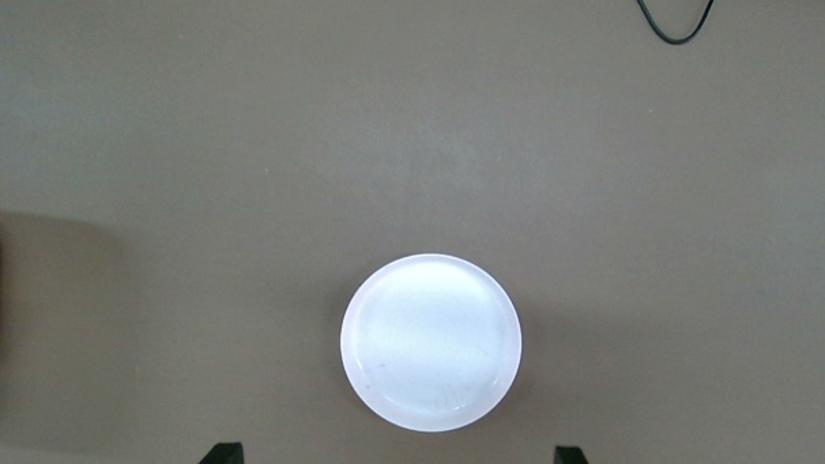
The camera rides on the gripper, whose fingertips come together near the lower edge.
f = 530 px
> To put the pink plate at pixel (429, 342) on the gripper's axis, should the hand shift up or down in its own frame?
Down
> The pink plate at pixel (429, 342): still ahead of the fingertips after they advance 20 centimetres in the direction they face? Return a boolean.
True
